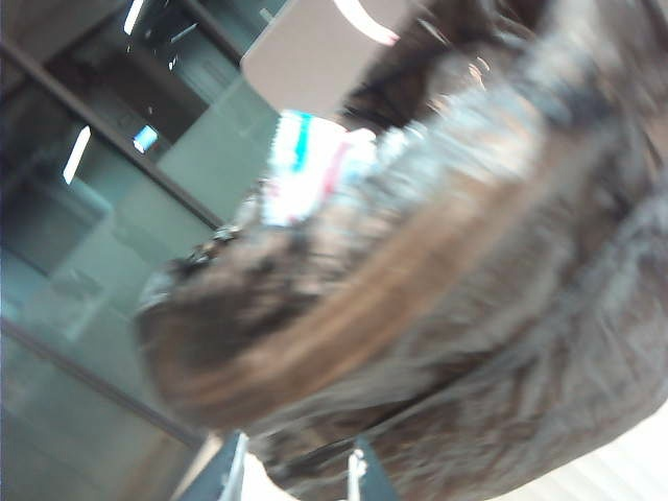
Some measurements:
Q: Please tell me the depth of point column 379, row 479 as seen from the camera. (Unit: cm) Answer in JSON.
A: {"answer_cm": 8.3}
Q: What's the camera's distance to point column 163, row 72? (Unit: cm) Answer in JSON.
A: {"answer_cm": 300.4}
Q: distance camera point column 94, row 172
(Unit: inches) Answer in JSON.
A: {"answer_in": 104.8}
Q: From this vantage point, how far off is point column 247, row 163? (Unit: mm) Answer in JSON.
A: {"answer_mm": 3143}
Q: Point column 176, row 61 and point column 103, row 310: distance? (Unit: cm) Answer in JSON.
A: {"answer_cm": 164.2}
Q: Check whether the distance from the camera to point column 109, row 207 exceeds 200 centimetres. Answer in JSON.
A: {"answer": true}
